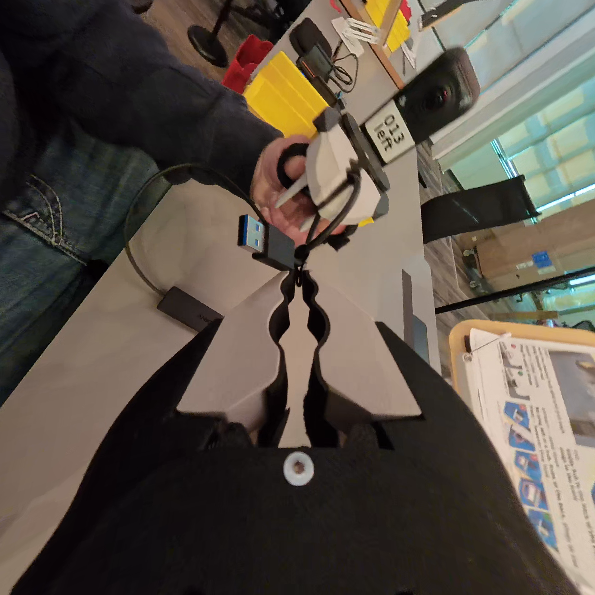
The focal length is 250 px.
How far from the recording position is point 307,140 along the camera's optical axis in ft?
0.680

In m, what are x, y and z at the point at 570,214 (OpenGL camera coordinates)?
(3.202, 0.970, -2.933)

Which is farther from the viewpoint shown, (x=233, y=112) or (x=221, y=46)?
(x=221, y=46)

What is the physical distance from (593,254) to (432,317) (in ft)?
11.753

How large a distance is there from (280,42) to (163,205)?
723 millimetres

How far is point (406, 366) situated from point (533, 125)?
615.4 cm

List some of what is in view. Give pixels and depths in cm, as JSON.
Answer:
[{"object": "tan tray", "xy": [457, 335], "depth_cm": 39.9}, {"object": "blue insert", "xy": [242, 231], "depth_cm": 11.2}, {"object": "dark hub", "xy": [190, 310], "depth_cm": 30.4}, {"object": "grey table", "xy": [96, 338], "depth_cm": 24.3}]

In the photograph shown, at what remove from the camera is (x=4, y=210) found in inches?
8.76

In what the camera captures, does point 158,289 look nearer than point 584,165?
Yes

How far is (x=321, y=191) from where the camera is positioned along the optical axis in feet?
0.430

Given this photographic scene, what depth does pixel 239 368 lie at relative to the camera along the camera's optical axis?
0.075 meters

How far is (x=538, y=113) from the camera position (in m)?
3.910

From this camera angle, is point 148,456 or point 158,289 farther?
point 158,289

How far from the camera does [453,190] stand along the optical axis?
186.17 inches

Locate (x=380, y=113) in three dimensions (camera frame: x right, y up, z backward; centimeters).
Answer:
(7.1, 15.8, -21.4)

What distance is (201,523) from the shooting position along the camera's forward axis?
0.043 meters

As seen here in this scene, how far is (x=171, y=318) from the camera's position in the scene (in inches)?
11.52

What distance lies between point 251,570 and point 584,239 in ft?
13.648
